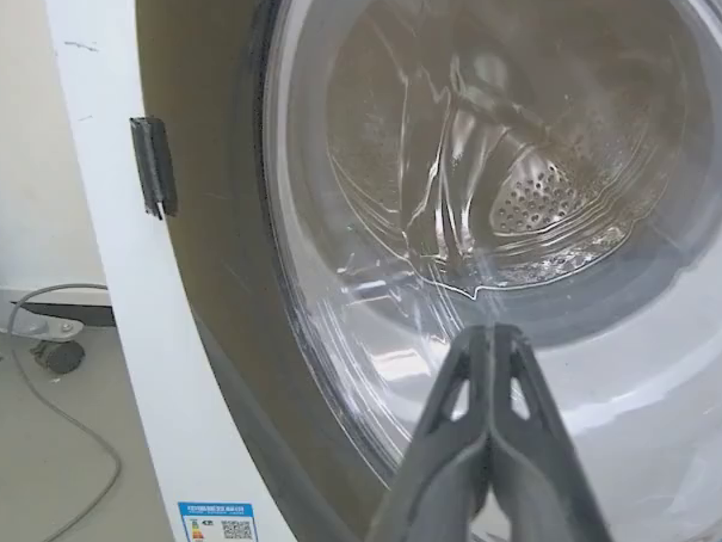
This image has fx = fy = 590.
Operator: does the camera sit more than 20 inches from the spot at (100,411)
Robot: Yep.
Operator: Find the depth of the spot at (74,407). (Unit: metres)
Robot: 0.971
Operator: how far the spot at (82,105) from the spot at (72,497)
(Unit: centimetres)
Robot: 57.0
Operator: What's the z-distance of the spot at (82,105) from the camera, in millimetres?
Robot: 430
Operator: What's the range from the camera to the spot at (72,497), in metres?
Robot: 0.803
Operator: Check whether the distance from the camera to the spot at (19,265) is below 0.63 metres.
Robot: Nope.
